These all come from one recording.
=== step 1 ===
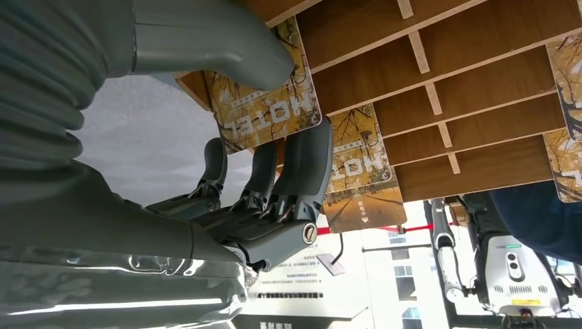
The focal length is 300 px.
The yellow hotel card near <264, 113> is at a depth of 138 millimeters.
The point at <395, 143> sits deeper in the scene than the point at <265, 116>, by 36 millimeters.
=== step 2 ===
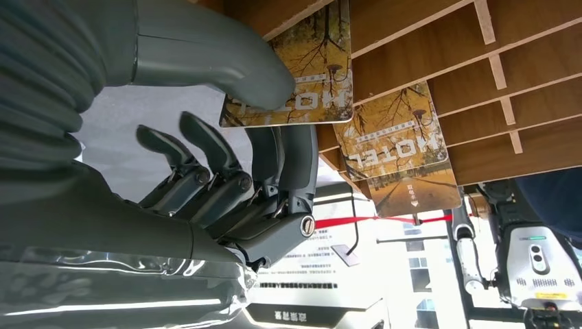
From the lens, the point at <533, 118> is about 141 millimeters away.
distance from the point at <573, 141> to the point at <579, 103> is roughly 35 millimeters
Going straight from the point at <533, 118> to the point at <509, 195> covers 1611 millimeters.
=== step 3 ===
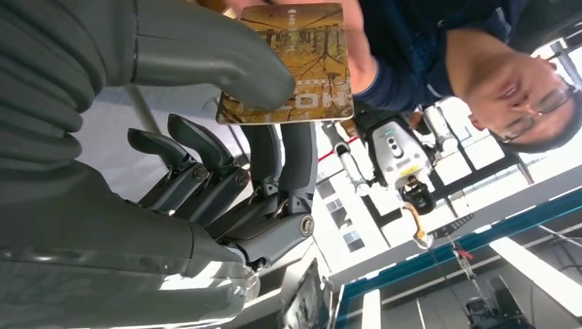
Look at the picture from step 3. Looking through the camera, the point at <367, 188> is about 1782 millimeters away.
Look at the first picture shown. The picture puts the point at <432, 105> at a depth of 140 millimeters.
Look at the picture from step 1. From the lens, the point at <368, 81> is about 137 millimeters away.
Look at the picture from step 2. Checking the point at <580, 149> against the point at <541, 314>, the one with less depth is the point at <580, 149>.
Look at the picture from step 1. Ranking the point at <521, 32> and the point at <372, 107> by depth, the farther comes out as the point at <372, 107>.
